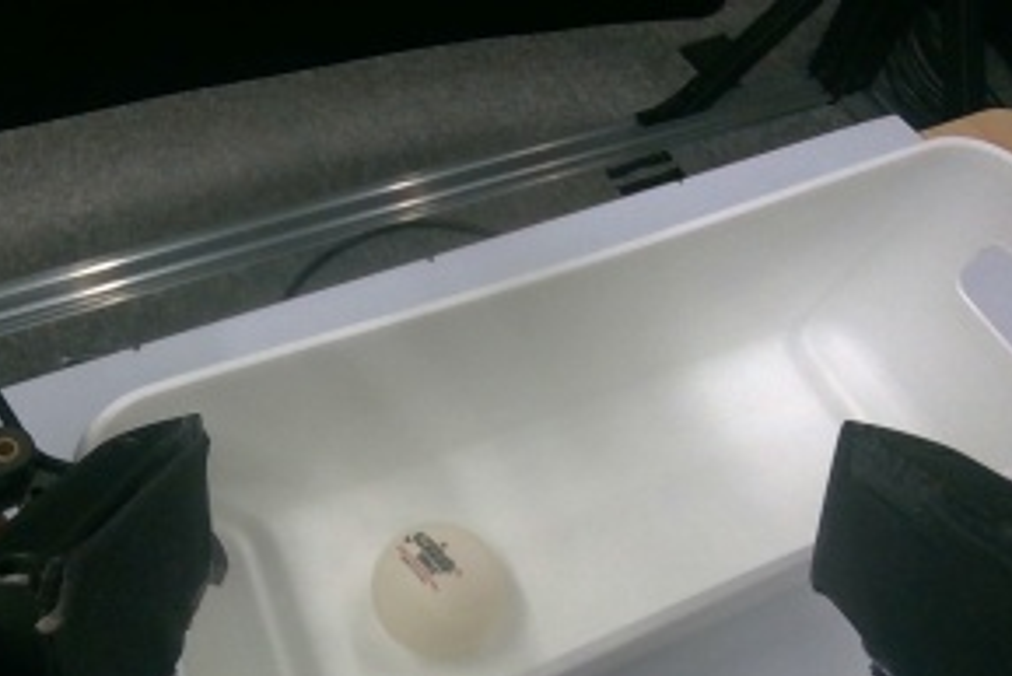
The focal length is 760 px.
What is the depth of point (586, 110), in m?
1.356
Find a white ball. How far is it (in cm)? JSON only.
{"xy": [439, 579], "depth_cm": 25.5}
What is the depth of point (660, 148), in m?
1.284
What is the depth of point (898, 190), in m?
0.238
